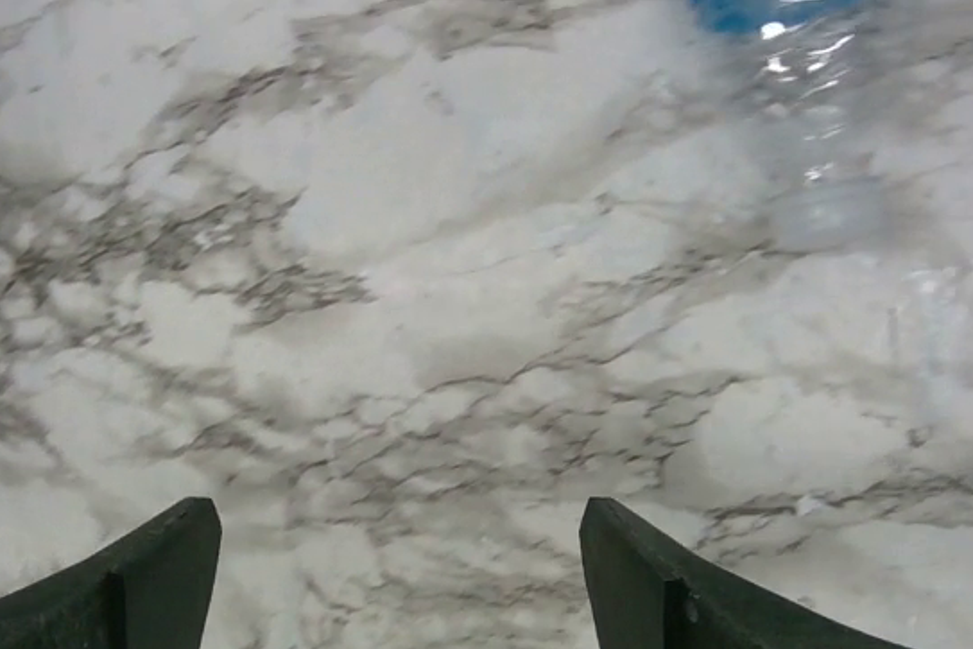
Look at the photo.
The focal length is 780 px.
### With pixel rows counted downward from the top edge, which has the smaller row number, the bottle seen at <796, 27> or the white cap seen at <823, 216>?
the bottle

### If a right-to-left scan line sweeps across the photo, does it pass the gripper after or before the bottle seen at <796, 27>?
after

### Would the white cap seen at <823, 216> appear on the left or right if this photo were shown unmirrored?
right

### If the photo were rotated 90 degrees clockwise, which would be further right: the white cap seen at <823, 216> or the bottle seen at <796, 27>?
the bottle

